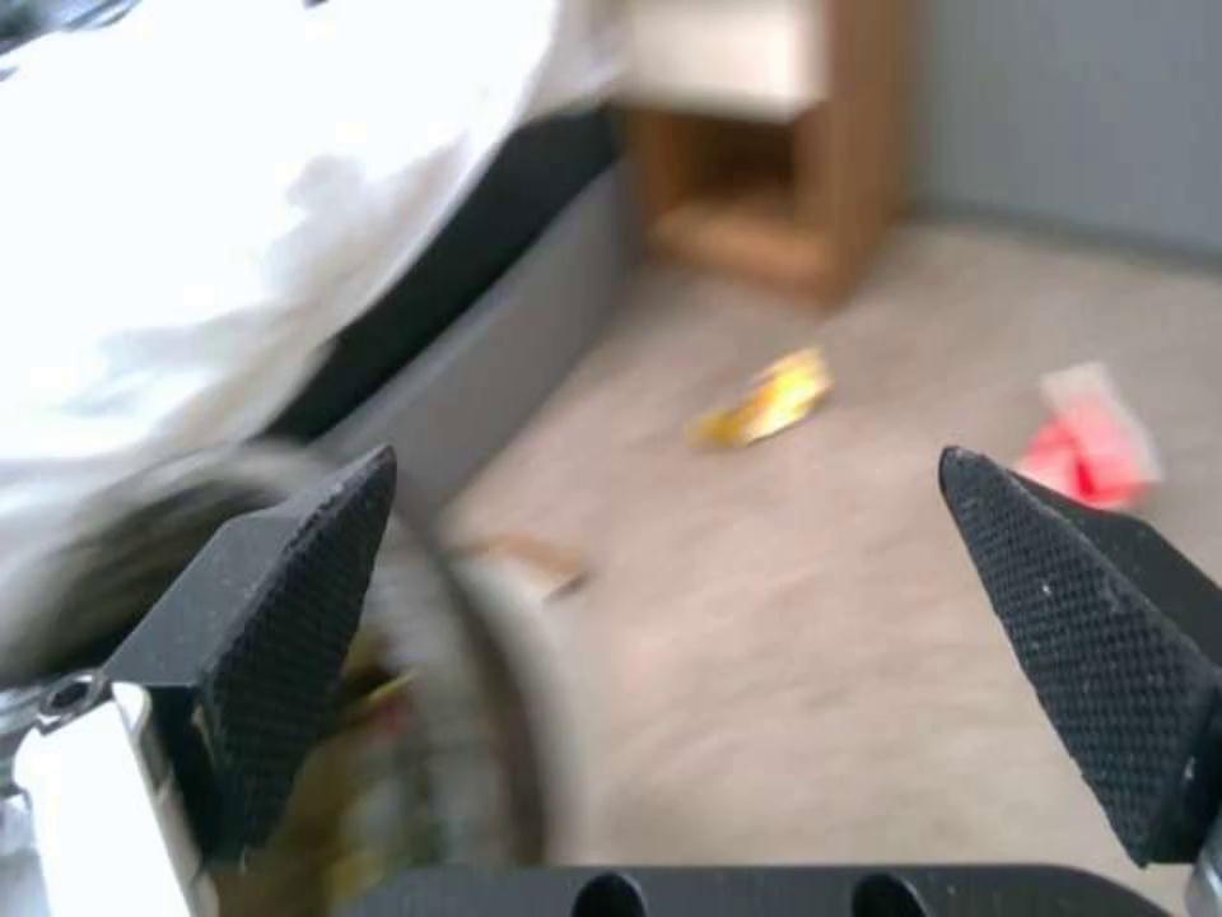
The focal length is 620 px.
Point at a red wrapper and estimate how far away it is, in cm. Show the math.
Location: (1090, 441)
Edges: (1048, 420), (1159, 453)
Size in the image = sqrt((1159 - 1048)^2 + (453 - 420)^2) = 116 px
Actual size ≈ 15.3 cm
Distance = focal length * actual size / size in the image = 620 * 15.3 / 116 = 81.8 cm
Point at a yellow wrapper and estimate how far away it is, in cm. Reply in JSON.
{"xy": [765, 400], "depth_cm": 97.7}
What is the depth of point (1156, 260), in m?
1.007
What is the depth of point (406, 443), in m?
0.932
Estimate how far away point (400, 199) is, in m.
0.817
